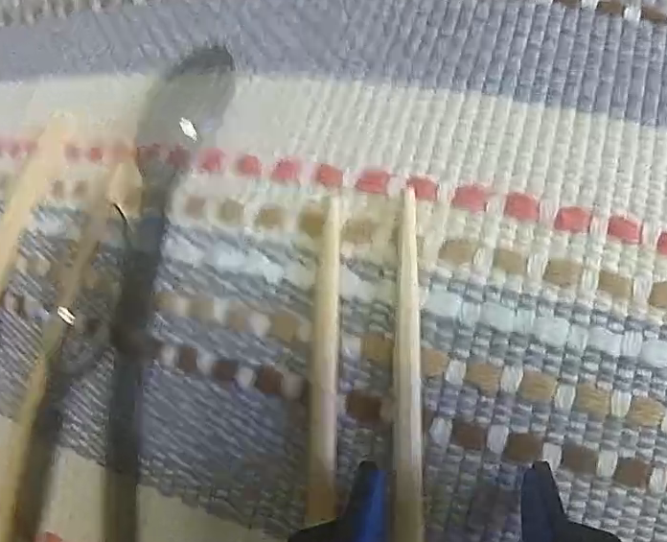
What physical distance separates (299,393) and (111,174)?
0.10m

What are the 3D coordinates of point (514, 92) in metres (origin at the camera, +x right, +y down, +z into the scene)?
(0.047, -0.050, 0.150)

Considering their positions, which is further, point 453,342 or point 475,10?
point 475,10

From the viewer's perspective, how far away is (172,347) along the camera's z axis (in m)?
0.16

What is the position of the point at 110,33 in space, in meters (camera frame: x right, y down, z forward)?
(-0.093, -0.095, 0.212)

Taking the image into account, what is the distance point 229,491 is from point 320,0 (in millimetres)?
151

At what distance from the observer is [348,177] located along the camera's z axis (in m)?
0.16

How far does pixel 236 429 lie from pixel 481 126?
0.335 ft

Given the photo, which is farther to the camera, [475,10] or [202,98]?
[202,98]

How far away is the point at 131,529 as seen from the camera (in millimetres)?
151

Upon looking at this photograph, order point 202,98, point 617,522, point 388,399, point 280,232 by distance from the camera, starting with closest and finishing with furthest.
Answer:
point 617,522 < point 388,399 < point 280,232 < point 202,98

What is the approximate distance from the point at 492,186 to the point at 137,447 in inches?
4.74

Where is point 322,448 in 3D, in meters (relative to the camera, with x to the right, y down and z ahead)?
(-0.003, 0.043, 0.139)

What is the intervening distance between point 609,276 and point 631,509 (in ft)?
0.18

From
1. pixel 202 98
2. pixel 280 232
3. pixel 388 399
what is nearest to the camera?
pixel 388 399

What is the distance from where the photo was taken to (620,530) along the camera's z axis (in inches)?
4.43

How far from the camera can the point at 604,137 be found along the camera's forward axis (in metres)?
0.14

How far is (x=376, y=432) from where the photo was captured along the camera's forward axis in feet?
0.45

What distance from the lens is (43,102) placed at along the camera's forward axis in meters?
0.21

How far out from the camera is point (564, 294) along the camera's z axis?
132 mm

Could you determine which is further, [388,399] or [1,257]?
[1,257]

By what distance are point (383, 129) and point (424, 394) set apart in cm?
7.2

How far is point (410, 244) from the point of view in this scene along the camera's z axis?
143mm
